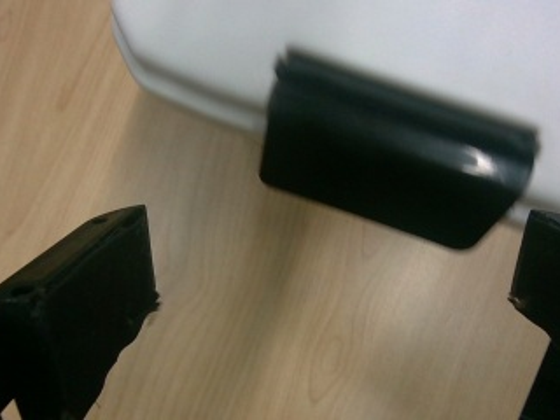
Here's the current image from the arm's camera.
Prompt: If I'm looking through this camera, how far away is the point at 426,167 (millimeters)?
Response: 100 millimeters

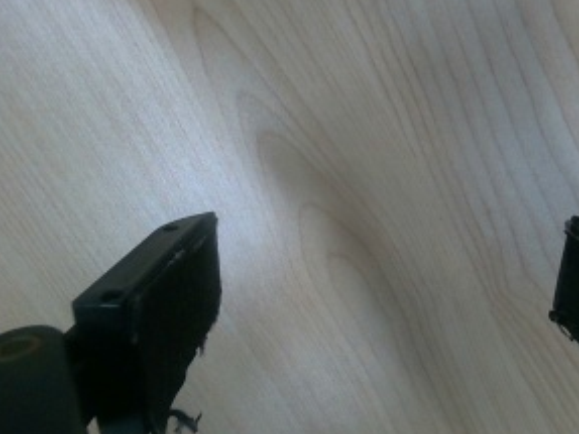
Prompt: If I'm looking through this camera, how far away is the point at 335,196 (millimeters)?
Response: 161 millimeters

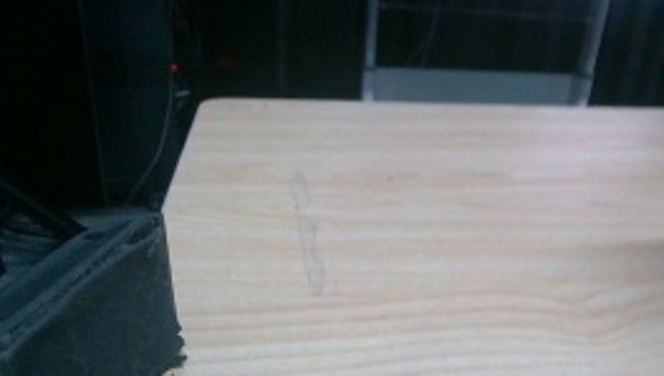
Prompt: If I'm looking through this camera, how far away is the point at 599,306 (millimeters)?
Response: 247 millimeters

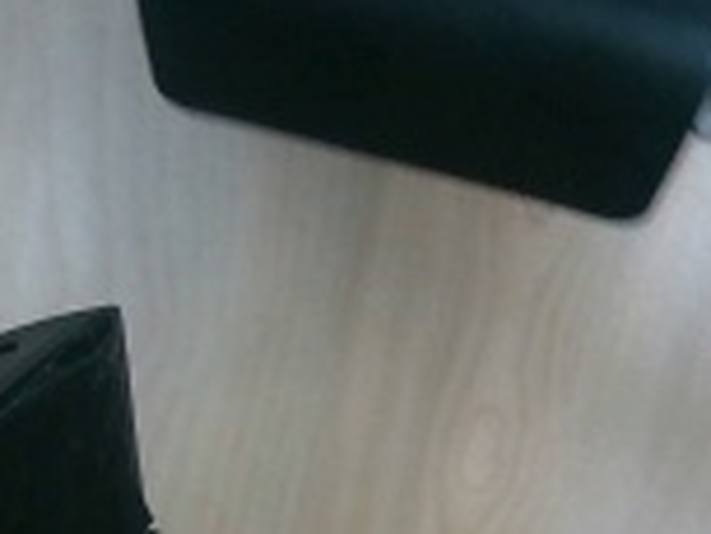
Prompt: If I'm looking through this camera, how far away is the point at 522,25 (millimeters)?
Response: 117 millimeters

